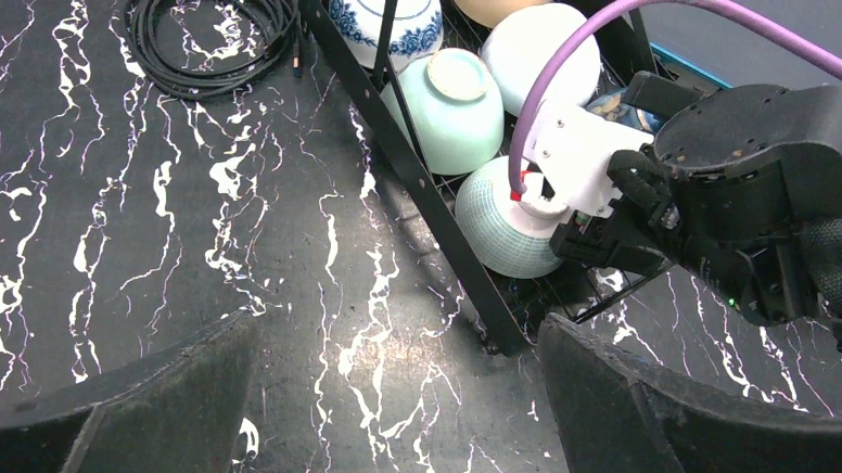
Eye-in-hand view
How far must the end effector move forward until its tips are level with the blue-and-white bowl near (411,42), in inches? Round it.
Roughly 14 in ahead of the tips.

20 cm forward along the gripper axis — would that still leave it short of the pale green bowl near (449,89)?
yes

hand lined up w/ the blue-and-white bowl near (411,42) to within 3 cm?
no

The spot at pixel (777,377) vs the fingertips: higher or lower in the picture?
In the picture, the spot at pixel (777,377) appears lower than the fingertips.

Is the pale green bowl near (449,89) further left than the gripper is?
no

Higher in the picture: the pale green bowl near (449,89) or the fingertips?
In the picture, the pale green bowl near (449,89) appears higher than the fingertips.

